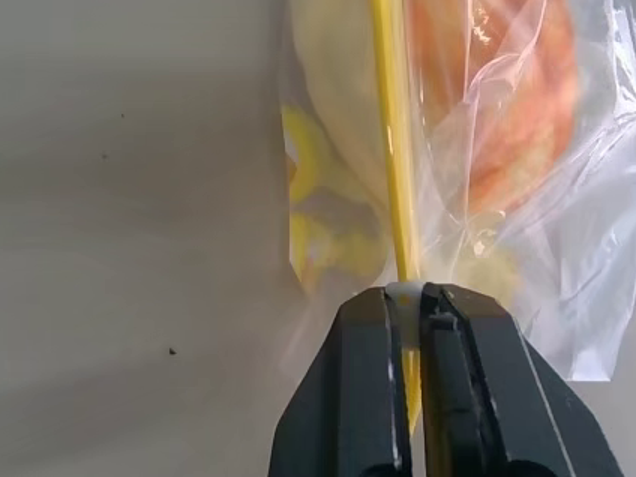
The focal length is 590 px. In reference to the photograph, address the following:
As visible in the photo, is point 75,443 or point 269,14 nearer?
point 75,443

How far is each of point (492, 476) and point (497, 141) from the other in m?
0.090

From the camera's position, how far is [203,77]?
0.136 metres

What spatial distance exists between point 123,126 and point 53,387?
0.053 m

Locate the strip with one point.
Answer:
[389, 95]

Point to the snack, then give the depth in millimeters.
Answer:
[519, 42], 138 millimeters

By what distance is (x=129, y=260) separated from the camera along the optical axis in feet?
0.387

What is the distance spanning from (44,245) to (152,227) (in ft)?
0.067

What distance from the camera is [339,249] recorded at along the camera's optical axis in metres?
0.129

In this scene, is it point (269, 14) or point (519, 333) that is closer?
point (519, 333)

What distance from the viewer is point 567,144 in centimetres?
14.9

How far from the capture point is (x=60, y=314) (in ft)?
0.358

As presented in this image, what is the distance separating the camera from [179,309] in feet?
0.398

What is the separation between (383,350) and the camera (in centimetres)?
7.2

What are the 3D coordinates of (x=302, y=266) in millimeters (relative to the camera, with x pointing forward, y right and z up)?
(133, -3, -6)

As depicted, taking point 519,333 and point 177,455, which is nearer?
point 519,333

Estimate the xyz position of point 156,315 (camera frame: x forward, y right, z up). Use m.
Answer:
(0.118, -0.032, -0.015)

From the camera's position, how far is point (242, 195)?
0.443ft

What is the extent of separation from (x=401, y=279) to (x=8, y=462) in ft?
0.237
